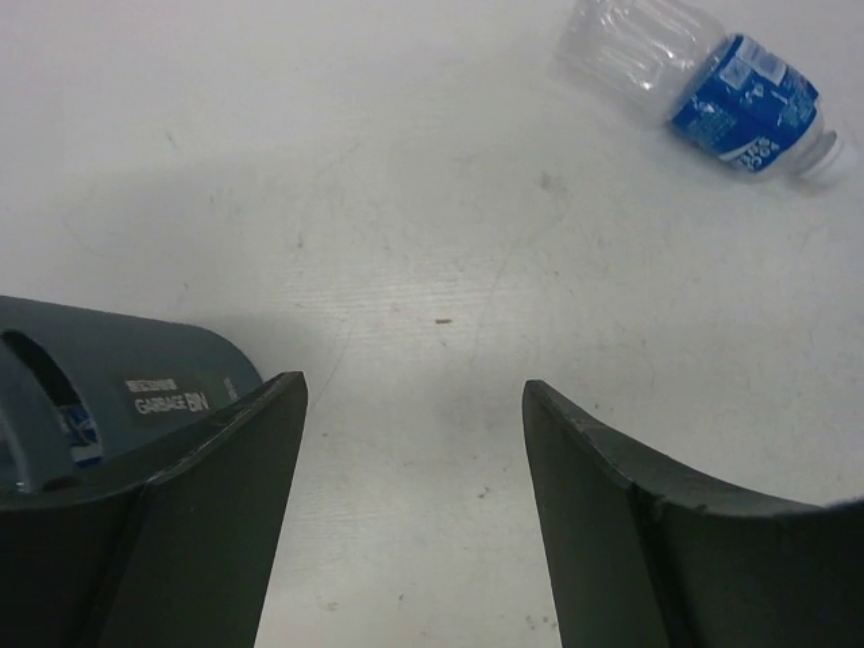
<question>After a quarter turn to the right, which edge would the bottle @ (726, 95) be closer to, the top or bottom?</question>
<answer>bottom</answer>
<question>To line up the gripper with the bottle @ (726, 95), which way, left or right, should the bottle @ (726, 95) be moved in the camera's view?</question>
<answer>left</answer>
